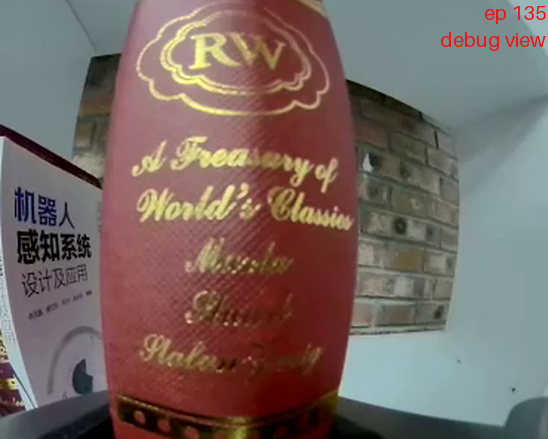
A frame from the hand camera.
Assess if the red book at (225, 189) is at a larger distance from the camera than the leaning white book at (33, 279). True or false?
False
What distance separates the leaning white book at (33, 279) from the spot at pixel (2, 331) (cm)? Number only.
3.7
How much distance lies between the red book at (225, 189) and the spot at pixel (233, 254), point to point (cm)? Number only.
1.6
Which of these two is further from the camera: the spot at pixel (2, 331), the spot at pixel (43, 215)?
spot at pixel (43, 215)
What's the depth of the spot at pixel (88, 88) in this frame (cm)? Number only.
30.9
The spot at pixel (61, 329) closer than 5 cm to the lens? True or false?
False
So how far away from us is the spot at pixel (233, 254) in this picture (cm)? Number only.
5.1
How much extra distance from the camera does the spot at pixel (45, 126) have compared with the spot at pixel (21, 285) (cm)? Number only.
9.6
